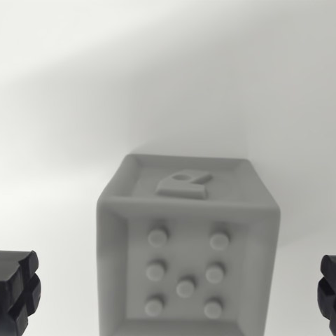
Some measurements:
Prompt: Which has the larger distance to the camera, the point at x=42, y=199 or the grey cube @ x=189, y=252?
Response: That would be the point at x=42, y=199.

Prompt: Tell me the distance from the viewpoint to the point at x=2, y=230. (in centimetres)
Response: About 17.0cm from the camera.

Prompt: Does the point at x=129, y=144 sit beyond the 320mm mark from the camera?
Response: no

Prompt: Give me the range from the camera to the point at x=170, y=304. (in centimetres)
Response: The depth is 12.0cm.

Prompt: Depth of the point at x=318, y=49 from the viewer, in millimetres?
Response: 139mm from the camera.

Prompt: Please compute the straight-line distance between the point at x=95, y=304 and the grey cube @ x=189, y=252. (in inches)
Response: roughly 3.5in

